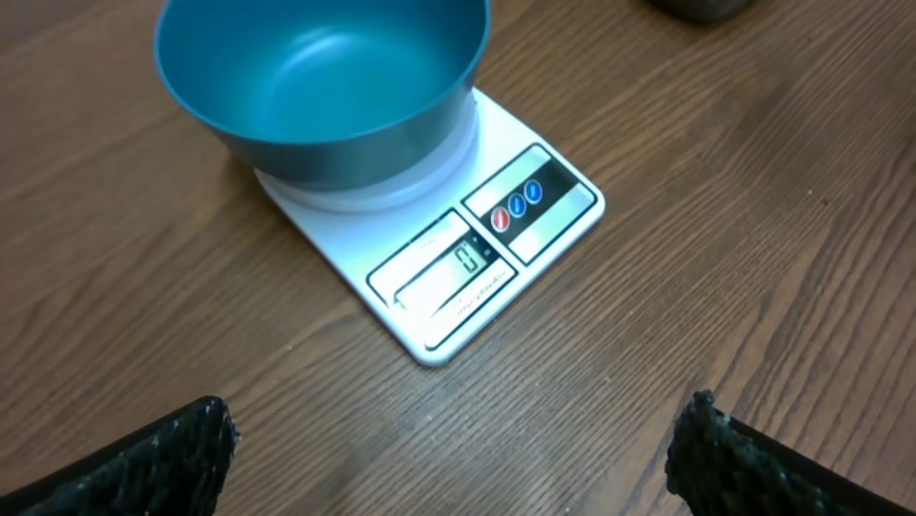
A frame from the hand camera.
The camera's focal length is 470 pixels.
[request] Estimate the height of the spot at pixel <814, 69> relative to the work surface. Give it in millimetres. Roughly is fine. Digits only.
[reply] 0
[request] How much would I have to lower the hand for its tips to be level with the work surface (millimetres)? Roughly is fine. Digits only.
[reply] 153
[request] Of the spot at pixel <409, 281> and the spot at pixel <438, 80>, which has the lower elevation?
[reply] spot at pixel <409, 281>
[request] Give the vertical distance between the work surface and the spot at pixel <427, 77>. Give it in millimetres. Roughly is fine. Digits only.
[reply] 44
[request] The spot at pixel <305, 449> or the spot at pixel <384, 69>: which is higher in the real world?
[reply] spot at pixel <384, 69>
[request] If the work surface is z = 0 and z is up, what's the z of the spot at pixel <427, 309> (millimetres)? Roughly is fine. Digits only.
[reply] 18
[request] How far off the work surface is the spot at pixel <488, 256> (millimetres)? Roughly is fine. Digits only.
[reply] 18
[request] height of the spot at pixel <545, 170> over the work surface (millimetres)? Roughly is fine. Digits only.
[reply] 20
